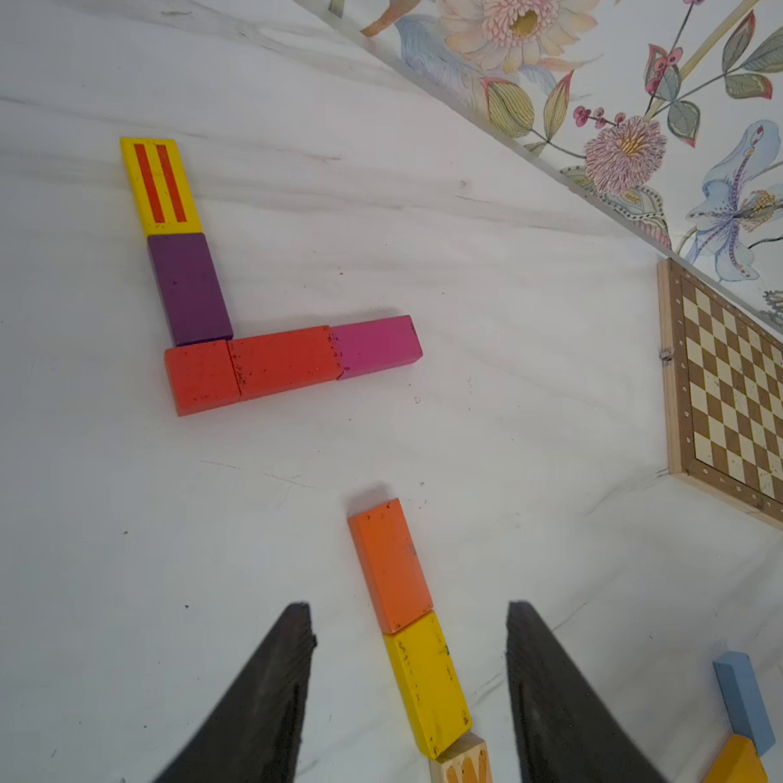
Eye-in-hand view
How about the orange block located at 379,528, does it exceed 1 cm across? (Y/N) Y
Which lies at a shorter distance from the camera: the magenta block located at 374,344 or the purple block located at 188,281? purple block
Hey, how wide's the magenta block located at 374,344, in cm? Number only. 3.0
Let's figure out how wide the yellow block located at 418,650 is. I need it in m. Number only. 0.031
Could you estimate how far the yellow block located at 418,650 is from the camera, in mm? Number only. 233
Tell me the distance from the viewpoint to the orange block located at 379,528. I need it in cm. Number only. 24.2
